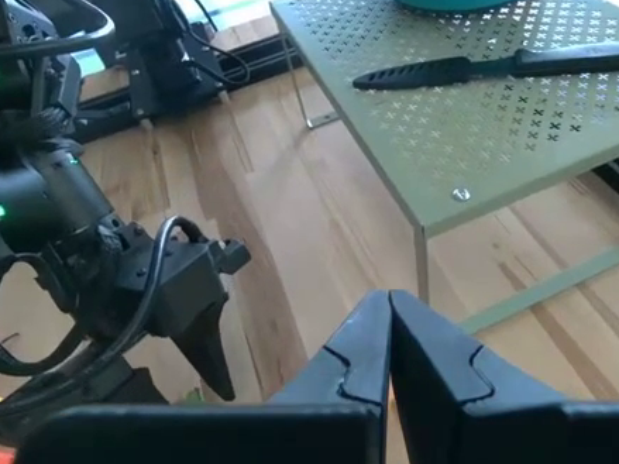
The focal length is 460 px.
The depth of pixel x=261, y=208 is 49 cm.
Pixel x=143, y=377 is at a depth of 29 cm.
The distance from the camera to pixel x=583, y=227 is 39 cm.
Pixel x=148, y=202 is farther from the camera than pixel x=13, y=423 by 29 cm.
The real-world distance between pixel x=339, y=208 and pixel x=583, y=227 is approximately 23 cm.
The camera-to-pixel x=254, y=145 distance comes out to 55 cm.
